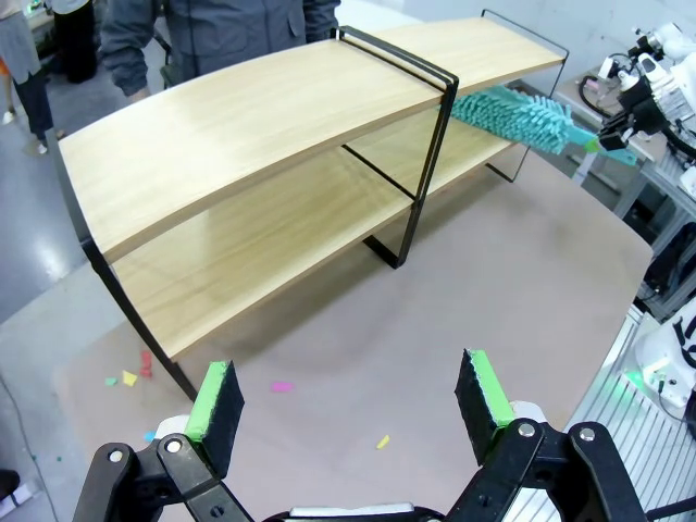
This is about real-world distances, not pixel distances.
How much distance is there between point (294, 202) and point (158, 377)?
1.088ft

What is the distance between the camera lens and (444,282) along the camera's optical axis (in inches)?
26.91

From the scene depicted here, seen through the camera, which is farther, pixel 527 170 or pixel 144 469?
pixel 527 170

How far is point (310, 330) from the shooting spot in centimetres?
60.6

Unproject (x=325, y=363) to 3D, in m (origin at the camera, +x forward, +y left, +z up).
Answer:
(0.574, 0.033, -0.144)

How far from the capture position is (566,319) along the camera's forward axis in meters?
0.66

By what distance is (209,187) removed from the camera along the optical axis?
0.967 ft

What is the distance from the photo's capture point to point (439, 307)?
652 millimetres

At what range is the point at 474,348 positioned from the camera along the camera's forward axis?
610 millimetres

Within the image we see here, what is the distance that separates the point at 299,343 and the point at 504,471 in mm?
529

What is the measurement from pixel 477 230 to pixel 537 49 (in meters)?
0.39

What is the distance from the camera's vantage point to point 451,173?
0.62 m

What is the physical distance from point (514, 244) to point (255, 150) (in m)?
0.60

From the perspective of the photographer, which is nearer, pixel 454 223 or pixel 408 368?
pixel 408 368

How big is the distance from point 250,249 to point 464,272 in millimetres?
399

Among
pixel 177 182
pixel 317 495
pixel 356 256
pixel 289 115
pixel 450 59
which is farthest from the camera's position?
pixel 356 256

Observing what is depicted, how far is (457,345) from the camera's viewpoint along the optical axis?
2.007 feet

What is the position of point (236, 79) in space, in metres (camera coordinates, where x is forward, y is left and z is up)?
(0.403, 0.127, 0.213)

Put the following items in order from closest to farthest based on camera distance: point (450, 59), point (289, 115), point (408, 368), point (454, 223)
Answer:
point (289, 115) → point (450, 59) → point (408, 368) → point (454, 223)

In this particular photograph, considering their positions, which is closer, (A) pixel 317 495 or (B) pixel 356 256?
(A) pixel 317 495

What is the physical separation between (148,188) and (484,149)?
58.7 centimetres

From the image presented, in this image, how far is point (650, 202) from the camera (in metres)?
1.82

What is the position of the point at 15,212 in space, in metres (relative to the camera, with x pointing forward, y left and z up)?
(1.606, 1.833, 0.299)
